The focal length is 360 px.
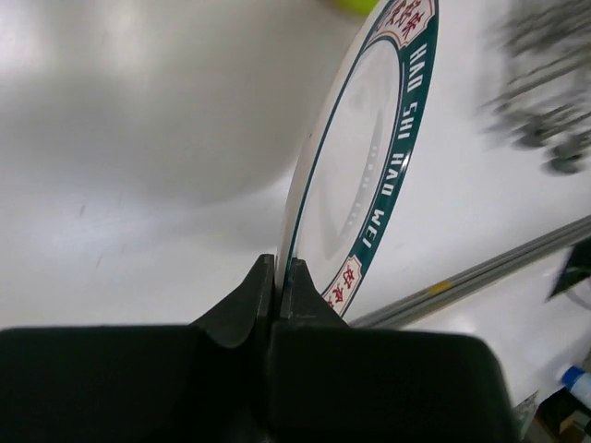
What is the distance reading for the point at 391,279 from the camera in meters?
0.418

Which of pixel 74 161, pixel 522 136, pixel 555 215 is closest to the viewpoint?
pixel 74 161

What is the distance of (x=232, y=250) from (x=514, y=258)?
1.551 feet

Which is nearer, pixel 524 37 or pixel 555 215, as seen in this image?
pixel 524 37

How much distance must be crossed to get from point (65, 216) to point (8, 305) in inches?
2.72

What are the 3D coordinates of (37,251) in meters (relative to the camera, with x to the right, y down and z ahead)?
(-0.161, 0.017, 0.223)

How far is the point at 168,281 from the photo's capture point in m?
0.278

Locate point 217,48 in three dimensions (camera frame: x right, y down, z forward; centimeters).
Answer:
(-4.9, -11.1, 22.6)

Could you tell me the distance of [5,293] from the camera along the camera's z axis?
224mm

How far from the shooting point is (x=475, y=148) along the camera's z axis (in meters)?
0.393

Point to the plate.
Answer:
[365,166]

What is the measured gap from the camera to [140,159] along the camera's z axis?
23.1 cm

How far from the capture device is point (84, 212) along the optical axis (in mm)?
228

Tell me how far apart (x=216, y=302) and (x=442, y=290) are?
322 mm

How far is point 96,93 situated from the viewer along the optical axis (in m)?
0.204

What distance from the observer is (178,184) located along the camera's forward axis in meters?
0.250

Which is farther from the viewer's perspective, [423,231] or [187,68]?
[423,231]

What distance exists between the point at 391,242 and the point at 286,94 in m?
0.204
